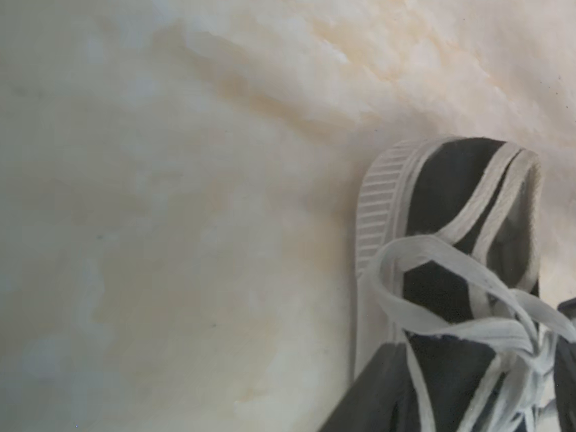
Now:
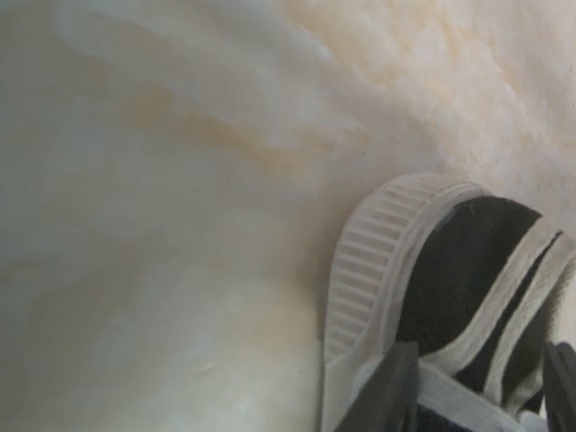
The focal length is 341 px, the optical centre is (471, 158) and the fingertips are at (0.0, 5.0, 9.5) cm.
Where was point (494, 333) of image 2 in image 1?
[478, 221]
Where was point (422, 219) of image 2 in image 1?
[418, 153]
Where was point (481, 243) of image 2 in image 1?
[464, 163]
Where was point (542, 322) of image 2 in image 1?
[521, 223]
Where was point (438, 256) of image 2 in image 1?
[433, 175]
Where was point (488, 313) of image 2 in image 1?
[473, 209]
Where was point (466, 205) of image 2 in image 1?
[451, 142]
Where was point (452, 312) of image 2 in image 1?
[445, 211]
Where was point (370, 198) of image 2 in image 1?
[381, 154]
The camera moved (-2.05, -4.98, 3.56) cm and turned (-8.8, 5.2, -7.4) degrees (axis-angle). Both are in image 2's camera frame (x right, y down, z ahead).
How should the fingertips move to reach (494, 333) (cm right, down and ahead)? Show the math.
Same point in image 1: (478, 221)
Lens distortion: small
With the camera's turn undone = (478, 221) rotated by (8.8, -5.2, 7.4) degrees = (442, 167)
Parallax in y = 167 - 333 = -166 px
Pixels from centre = 167 - 158 = 9 px
Depth = (focal length * move down - pixels from centre * move ahead) / parallax = (341 * (-4.98) - 9 * 3.56) / (-166) = (-1698.18 - 32.04) / (-166) = -1730.22 / (-166) = 10.4 cm
Right of the camera: about 0.7 cm
Down from the camera: about 5.0 cm
Offset = (right, down, depth) - fingertips = (0.7, 5.0, 10.4) - (0.0, 5.0, 9.5) = (0.7, 0.0, 0.9) cm
Between the fingers? maybe
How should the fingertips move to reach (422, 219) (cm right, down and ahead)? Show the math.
Same point in image 1: (418, 153)
Lens distortion: small
With the camera's turn undone = (418, 153) rotated by (8.8, -5.2, 7.4) degrees = (389, 90)
Parallax in y = 90 - 219 = -129 px
Pixels from centre = 90 - 158 = -68 px
Depth = (focal length * move down - pixels from centre * move ahead) / parallax = (341 * (-4.98) - (-68) * 3.56) / (-129) = (-1698.18 - (-242.08)) / (-129) = -1456.1 / (-129) = 11.3 cm
Right of the camera = (x - centre x) * depth / focal length = (422 - 471) * 11.3 / 341 = -1.6 cm
Down from the camera = (y - centre y) * depth / focal length = (219 - 158) * 11.3 / 341 = 2.0 cm
Offset = (right, down, depth) - fingertips = (-1.6, 2.0, 11.3) - (0.0, 5.0, 9.5) = (-1.6, -3.0, 1.8) cm
Between the fingers? no
